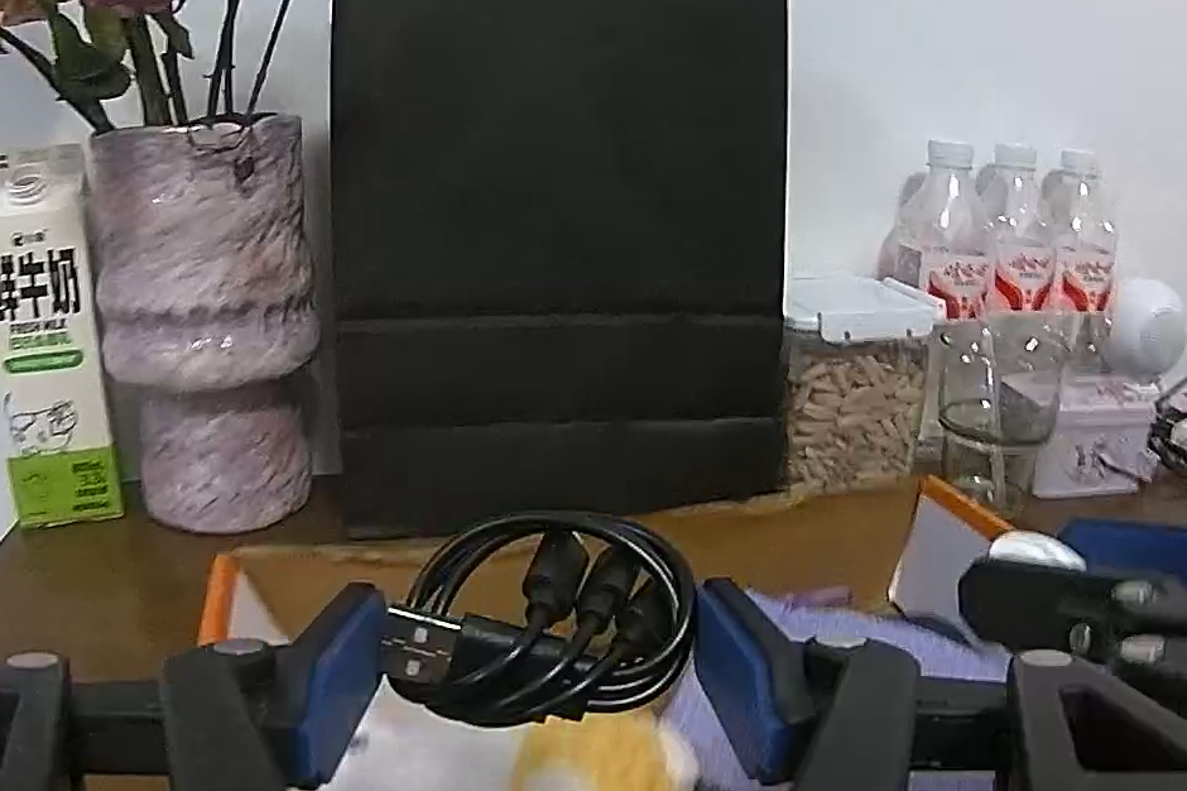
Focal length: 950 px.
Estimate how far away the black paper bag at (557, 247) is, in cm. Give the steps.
Real span ≈ 25.6 cm
Edges: (327, 247), (784, 247)
Apparent span = 784 − 327 = 457 px
Distance from the camera = focal length × real span / apparent span = 950 × 25.6 / 457 = 53.2 cm
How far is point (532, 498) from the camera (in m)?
0.553
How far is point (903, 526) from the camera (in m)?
0.443
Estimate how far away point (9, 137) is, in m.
0.572
